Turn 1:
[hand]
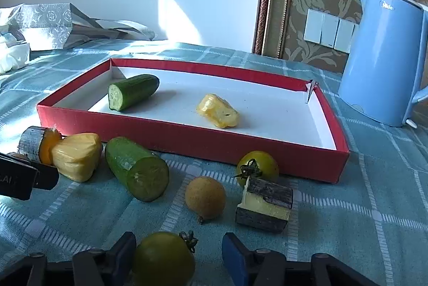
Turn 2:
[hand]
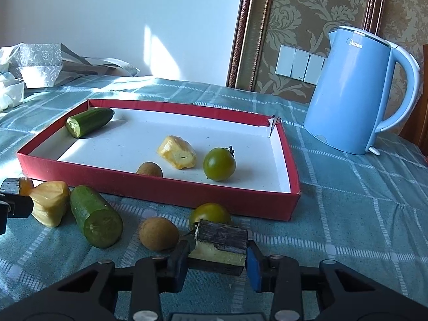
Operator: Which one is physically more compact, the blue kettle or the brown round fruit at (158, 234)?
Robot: brown round fruit
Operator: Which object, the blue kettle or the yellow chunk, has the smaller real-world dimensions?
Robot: yellow chunk
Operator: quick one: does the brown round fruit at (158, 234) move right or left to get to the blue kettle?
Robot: right
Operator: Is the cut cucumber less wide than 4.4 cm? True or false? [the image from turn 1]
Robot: true
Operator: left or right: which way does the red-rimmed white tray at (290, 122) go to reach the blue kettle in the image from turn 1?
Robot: right
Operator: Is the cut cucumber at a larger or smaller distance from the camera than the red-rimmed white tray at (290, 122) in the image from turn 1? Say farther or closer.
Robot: closer
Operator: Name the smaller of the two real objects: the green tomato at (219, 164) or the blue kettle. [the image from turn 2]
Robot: green tomato
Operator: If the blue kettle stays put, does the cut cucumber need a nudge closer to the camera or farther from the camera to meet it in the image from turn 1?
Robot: farther
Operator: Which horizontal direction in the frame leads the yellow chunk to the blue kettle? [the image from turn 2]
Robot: right
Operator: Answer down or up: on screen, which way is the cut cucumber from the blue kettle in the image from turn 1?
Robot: down
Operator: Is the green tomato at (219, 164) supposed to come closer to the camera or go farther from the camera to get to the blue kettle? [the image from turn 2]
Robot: farther
